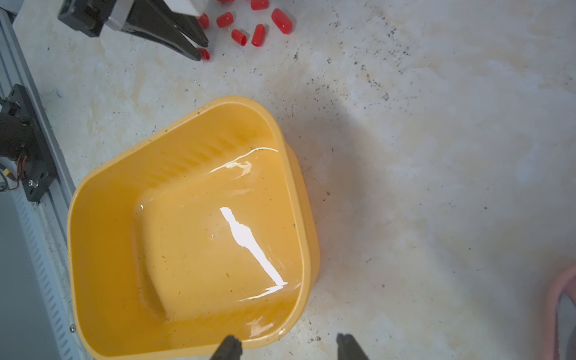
For the log: distance between the surface at 146,168 and the surface at 150,184 (cm)?
About 3.1 cm.

From this vantage point, how far off is the surface at 330,98 (cm)?
22.0 cm, roughly.

What is the depth value of the surface at 146,168 (cm)?
Approximately 24.7 cm.

Say whether the surface at 513,223 is located less than 7.6 cm from the camera that shot this.
no

What is the distance between the camera and the surface at 150,184 (cm)?
Approximately 27.2 cm.

the depth at the surface at 150,229 (cm)?
About 28.3 cm from the camera.

What is the Euclidean distance between the surface at 150,229 and the surface at 269,95 (cm)?
They're about 19.5 cm apart.

please estimate depth for the surface at 319,171
Use cm.
Its depth is about 21.6 cm.

